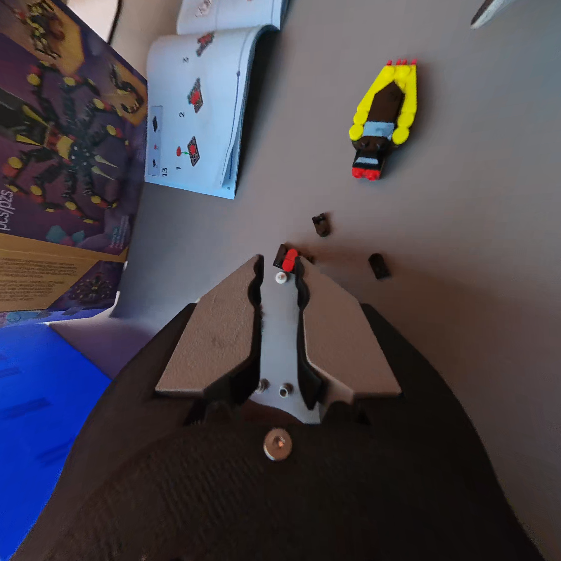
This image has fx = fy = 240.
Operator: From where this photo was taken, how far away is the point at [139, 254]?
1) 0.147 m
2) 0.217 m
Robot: 2)
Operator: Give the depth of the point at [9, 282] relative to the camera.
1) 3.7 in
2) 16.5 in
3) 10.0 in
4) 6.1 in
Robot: 4)
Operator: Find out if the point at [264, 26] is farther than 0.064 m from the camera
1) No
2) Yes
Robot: 2)
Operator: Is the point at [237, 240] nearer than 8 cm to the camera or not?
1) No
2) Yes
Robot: 1)
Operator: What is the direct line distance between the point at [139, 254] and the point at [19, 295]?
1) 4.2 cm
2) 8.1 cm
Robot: 2)
